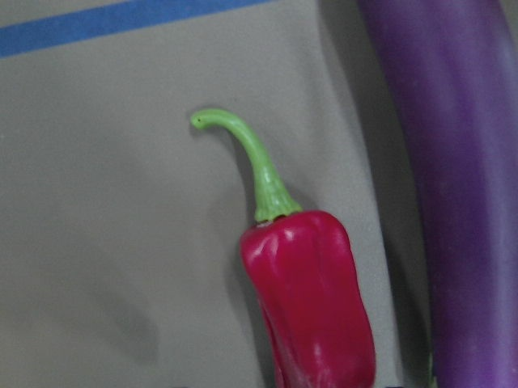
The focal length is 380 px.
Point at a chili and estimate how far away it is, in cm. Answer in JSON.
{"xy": [312, 307], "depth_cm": 13.8}
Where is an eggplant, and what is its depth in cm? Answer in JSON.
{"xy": [461, 162], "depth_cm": 12.5}
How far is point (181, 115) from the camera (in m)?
0.15
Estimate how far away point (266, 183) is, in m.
0.14
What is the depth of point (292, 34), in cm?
14.2
